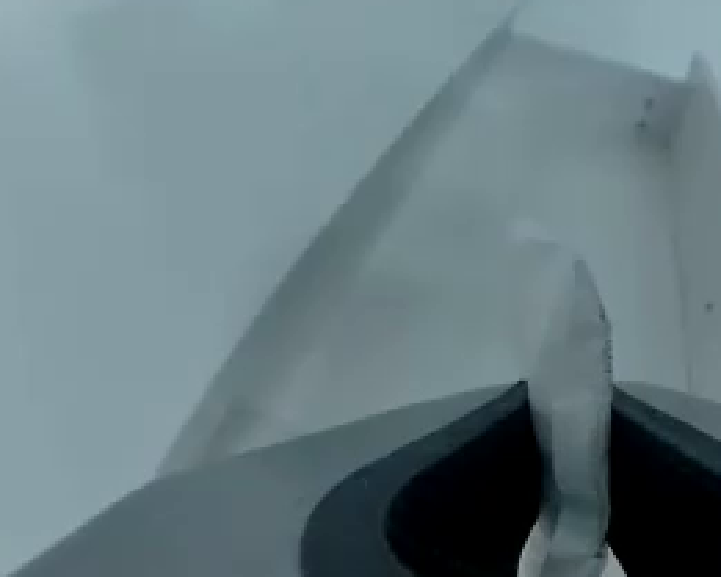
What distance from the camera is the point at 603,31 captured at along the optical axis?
0.561 meters

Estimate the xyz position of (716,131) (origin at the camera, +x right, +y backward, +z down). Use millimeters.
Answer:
(272, -229, -116)

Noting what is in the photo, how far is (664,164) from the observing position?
34.4 cm

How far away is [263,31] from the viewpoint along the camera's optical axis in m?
0.303

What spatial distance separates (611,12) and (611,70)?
1.156 ft

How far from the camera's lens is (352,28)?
30.7 cm

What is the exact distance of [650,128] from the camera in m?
0.359

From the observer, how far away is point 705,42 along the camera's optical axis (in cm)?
47.1

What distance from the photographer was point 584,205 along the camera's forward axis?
32.7cm

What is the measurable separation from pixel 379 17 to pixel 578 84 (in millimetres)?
232

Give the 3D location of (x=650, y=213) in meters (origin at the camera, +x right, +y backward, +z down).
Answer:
(0.258, -0.313, -0.059)

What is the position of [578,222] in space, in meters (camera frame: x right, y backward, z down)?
(0.181, -0.319, -0.052)

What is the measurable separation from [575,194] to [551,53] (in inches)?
6.83

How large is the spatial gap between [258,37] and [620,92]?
1.186 feet

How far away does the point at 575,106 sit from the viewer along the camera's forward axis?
0.397m

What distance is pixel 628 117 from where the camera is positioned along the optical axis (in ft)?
1.206
